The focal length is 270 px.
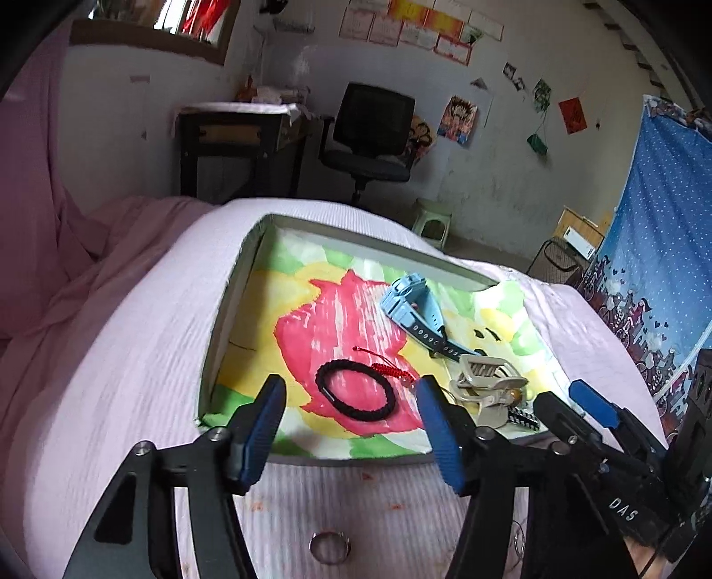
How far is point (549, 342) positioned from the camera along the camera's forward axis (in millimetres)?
364

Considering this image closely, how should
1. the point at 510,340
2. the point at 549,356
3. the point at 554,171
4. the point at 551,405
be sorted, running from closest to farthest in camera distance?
the point at 551,405, the point at 549,356, the point at 510,340, the point at 554,171

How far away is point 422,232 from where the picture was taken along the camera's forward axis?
1.729 m

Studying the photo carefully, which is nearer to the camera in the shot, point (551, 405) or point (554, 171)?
point (551, 405)

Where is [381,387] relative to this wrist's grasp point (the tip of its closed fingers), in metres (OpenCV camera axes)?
(0.022, 0.021, 0.063)

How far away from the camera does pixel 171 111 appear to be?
1.873 feet

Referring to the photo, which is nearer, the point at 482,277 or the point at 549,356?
the point at 549,356

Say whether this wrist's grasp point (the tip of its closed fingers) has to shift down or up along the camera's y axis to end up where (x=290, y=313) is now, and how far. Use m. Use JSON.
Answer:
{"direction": "up", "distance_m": 0.032}

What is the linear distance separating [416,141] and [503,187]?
868 millimetres

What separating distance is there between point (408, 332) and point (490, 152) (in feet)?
7.326

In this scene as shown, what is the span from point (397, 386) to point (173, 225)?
1.989ft

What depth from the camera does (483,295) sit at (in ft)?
1.234

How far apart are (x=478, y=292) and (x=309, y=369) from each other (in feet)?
0.995

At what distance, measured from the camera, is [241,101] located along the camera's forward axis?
1025 mm

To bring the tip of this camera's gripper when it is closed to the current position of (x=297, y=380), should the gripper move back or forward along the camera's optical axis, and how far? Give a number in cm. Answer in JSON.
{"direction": "forward", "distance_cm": 4.1}

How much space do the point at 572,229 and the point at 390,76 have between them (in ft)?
5.158

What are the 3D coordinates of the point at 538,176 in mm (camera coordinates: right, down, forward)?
(1665, -1195, 1802)

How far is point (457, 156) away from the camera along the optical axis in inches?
69.87

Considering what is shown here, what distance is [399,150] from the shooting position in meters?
1.521

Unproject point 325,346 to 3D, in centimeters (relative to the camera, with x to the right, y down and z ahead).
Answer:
(-2.0, 2.8, 20.9)

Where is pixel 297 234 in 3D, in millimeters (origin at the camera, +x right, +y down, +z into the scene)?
(-62, -87, 300)

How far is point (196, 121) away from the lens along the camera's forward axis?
2.084 ft

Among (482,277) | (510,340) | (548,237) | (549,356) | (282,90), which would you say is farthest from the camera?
(548,237)

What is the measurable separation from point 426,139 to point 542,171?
1.149 m

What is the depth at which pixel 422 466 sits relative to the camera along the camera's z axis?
0.154 m

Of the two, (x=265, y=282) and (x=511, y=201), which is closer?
(x=265, y=282)

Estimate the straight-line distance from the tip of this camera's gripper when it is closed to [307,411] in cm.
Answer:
3.7
